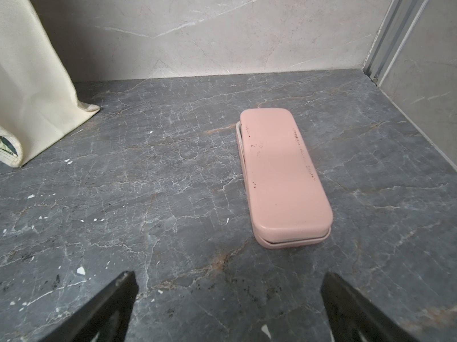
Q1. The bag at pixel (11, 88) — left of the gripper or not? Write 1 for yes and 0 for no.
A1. 1

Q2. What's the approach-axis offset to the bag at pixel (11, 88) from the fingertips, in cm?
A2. Something like 19.0 cm.

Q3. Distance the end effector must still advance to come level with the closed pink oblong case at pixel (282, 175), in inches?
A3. 4.1 in.

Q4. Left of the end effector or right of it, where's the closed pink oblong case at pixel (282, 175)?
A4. The answer is right.

